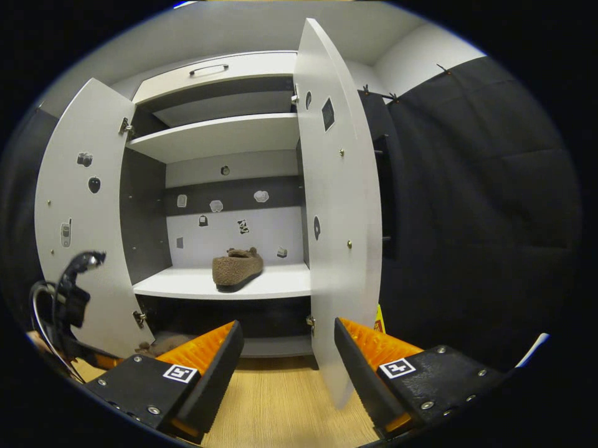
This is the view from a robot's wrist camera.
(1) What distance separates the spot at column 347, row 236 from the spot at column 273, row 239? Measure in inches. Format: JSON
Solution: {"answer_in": 21.5}
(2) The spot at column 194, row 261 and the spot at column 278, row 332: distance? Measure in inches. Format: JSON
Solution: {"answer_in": 17.1}
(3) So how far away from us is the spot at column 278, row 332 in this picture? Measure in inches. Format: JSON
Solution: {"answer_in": 19.4}
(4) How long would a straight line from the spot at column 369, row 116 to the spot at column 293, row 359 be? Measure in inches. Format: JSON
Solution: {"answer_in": 54.1}
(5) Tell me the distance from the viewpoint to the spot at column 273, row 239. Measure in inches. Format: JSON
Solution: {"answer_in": 28.3}
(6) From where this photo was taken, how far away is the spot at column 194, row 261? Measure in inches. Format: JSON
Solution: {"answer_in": 26.5}
